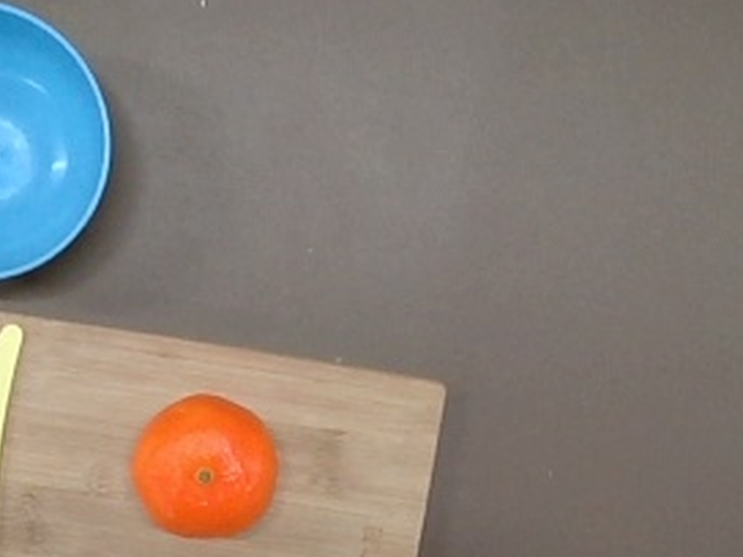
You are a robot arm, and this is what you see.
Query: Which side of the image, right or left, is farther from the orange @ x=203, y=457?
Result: right
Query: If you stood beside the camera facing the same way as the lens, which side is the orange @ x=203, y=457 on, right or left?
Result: left
